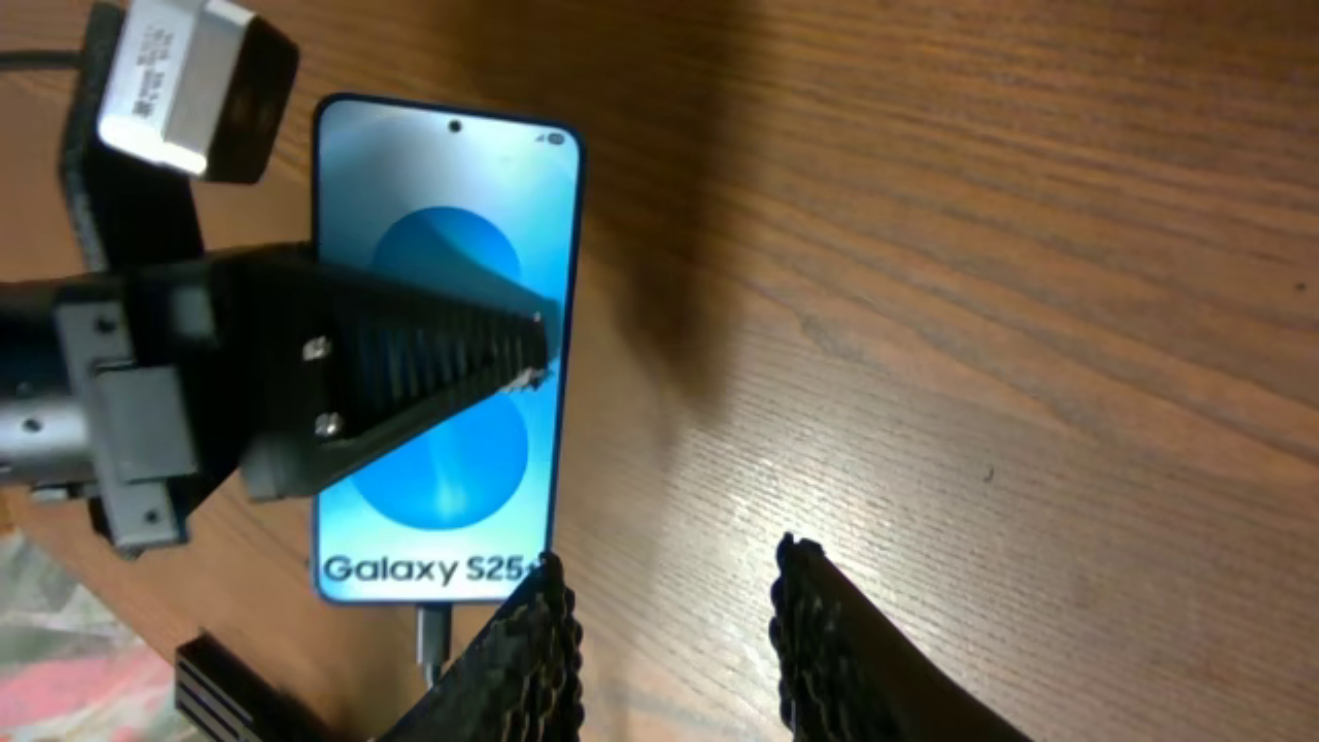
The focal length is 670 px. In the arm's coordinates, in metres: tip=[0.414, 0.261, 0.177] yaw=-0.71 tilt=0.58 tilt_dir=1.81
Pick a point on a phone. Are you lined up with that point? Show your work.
Phone: at (446, 209)
Spot straight below the gripper: (879, 415)
Gap right in the image: about -0.102 m
Gap up in the image: about 0.070 m
Image right, in the arm's axes = (cos(yaw), sin(yaw)) = (cos(-0.71), sin(-0.71)) = (0.758, -0.652)
Image up, in the arm's axes = (-sin(yaw), cos(yaw)) = (0.652, 0.758)
Move = gap right * image right + gap up * image up = -0.102 * (0.758, -0.652) + 0.070 * (0.652, 0.758) = (-0.032, 0.120) m
New position = tip + move = (0.414, 0.261) + (-0.032, 0.120) = (0.382, 0.381) m
Distance to move = sqrt((-0.032)^2 + 0.120^2) = 0.124 m
Lined up (within 0.02 m)? 0.124 >= 0.02, so no
